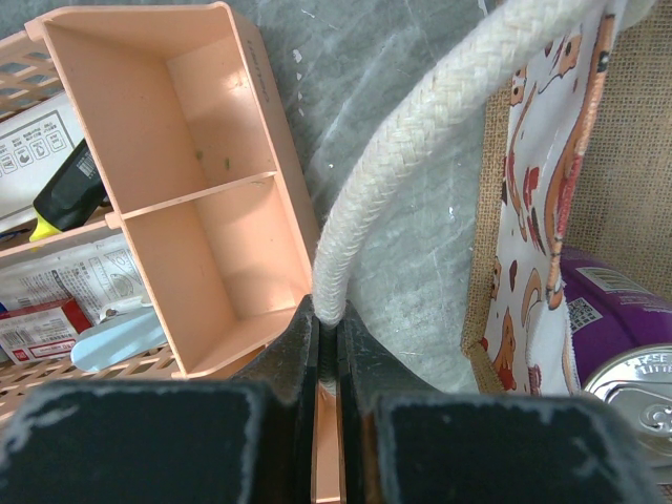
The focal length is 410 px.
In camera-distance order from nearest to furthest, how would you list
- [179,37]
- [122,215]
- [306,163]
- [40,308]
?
[122,215] < [179,37] < [306,163] < [40,308]

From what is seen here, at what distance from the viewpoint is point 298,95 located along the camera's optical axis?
23.7cm

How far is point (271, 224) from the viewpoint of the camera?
0.234 metres

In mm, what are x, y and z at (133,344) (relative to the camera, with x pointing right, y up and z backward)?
(-118, -53, -239)

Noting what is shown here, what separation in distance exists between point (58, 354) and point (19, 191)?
0.383 feet

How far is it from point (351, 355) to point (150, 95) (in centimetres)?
19.4

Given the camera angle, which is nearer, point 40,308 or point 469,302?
point 469,302

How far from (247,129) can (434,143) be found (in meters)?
0.191

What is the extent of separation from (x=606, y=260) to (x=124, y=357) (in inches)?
11.15

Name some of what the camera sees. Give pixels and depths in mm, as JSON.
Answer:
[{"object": "canvas bag", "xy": [641, 158], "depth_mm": 214}, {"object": "purple can", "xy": [604, 306], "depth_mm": 152}, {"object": "handle", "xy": [421, 137], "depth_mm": 74}]

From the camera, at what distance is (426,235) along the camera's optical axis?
0.811 feet

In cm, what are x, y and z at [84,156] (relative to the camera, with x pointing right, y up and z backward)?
(-13.1, 5.1, -21.3)

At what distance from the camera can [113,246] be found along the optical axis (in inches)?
10.28

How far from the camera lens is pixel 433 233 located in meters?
0.246

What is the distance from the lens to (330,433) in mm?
248

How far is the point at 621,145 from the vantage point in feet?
0.701

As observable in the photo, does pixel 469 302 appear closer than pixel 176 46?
No

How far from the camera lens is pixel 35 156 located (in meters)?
0.230
